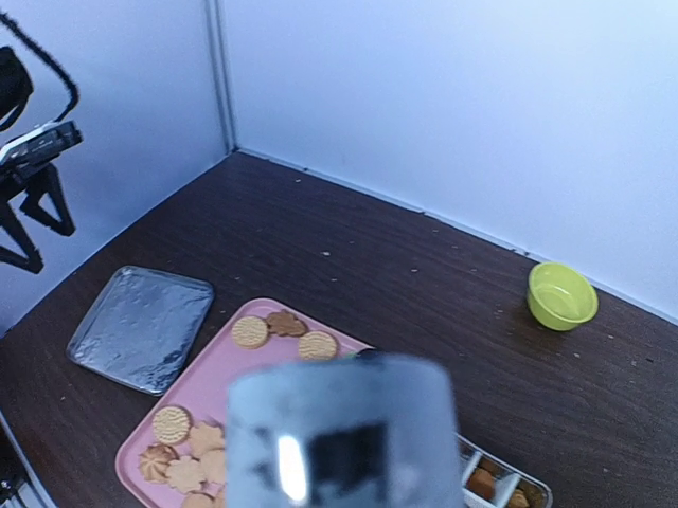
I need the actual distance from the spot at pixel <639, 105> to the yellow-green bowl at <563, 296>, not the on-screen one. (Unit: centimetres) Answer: 31.0 centimetres
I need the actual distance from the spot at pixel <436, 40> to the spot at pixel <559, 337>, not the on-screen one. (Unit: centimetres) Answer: 47.4 centimetres
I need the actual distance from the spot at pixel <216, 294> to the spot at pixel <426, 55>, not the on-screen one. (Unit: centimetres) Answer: 47.7 centimetres
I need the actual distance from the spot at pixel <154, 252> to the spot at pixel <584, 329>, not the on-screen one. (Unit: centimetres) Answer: 70.7 centimetres
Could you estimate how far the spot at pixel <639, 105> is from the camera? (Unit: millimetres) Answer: 349 millimetres
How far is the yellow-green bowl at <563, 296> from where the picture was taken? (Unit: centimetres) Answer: 48.3 centimetres
